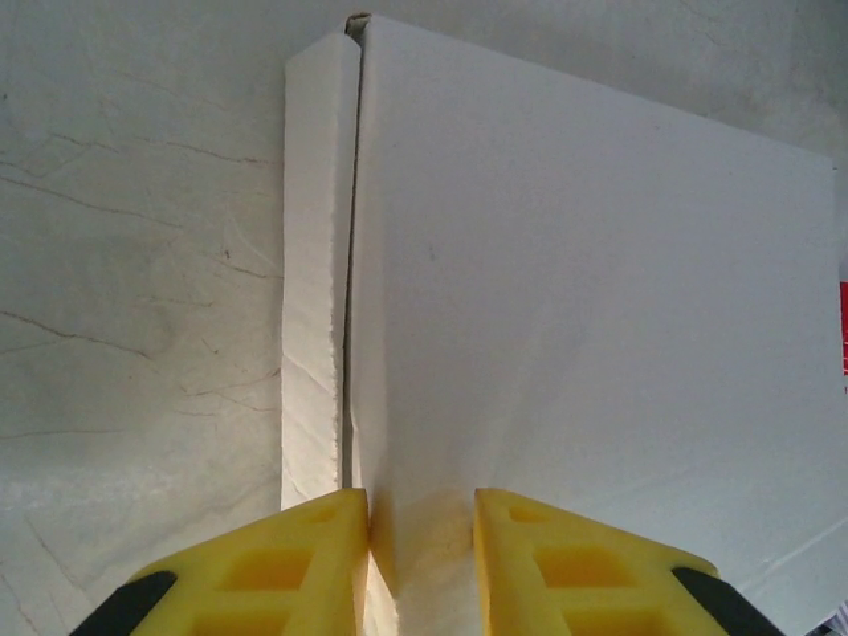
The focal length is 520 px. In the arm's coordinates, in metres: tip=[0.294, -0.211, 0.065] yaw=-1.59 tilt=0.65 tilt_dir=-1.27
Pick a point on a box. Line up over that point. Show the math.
Box: at (561, 294)
Spot straight below the gripper: (420, 516)
Error right in the image: about 0.036 m
Error up in the image: about 0.036 m
Image right, in the arm's axes = (cos(yaw), sin(yaw)) = (cos(-1.59), sin(-1.59)) = (-0.019, -1.000)
Image up, in the arm's axes = (-sin(yaw), cos(yaw)) = (1.000, -0.019)
Move = error right * image right + error up * image up = 0.036 * (-0.019, -1.000) + 0.036 * (1.000, -0.019) = (0.035, -0.037) m
Goal = tip + move = (0.294, -0.211) + (0.035, -0.037) = (0.329, -0.248) m
Distance to move = sqrt(0.035^2 + (-0.037)^2) = 0.051 m
Lined up already (within 0.02 m)? 0.051 >= 0.02, so no
